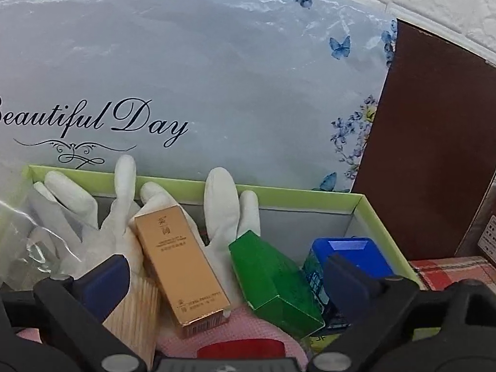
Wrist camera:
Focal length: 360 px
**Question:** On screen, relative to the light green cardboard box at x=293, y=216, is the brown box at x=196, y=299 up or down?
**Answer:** Down.

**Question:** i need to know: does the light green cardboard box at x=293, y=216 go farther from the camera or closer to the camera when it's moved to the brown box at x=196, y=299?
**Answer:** Closer.

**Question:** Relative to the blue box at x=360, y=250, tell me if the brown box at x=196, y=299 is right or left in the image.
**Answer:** Left.

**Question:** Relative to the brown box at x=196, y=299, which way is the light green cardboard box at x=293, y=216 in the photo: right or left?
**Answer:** Right.

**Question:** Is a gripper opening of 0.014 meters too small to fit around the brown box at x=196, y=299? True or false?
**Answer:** True.

